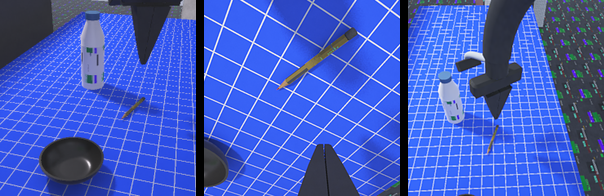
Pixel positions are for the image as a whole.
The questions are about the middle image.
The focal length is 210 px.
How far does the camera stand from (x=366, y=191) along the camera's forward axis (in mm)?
320

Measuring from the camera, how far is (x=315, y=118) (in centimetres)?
24.0

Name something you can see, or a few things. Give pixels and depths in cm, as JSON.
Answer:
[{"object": "pencil", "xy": [319, 56], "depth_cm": 18.8}]

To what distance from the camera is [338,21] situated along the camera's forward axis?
0.578 ft

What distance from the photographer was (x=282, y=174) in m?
0.306

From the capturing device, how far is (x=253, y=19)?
18.0cm

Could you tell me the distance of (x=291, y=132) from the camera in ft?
0.838

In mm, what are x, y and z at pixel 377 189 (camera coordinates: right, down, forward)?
(114, 139, 316)

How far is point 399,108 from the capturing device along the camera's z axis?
22.4 cm

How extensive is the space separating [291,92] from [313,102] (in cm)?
2.6

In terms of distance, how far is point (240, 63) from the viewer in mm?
205

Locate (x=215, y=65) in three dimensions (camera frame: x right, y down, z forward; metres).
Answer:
(-0.083, -0.031, 0.208)
